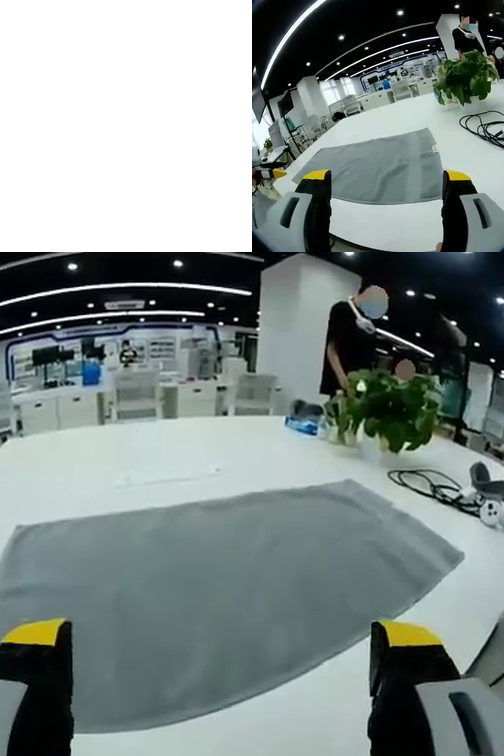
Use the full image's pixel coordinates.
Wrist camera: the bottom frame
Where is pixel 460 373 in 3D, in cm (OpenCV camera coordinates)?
(144.1, -86.8, 139.5)

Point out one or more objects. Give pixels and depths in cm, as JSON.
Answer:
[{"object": "towel", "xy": [216, 578], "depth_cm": 33.5}, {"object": "table", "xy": [203, 444], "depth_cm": 82.0}]

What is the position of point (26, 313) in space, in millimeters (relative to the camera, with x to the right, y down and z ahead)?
(-4669, -4011, 3465)

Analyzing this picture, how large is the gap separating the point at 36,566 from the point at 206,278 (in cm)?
548.6

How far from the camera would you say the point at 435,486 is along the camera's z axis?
2.288 ft

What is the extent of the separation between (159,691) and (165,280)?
5.680 meters

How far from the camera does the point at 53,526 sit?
0.379 m

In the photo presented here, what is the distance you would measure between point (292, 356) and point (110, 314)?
4.381m

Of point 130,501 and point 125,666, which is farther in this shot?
point 130,501

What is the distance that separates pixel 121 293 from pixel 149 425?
5466 mm

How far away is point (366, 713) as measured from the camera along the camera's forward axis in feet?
0.615

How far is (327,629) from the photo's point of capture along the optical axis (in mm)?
279

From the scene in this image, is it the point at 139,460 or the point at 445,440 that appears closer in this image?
the point at 139,460

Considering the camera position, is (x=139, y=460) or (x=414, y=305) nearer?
(x=139, y=460)

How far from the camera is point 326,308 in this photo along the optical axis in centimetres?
297.5

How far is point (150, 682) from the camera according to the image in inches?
7.96

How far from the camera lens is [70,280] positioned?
2907 mm

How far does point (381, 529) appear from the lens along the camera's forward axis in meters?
0.475
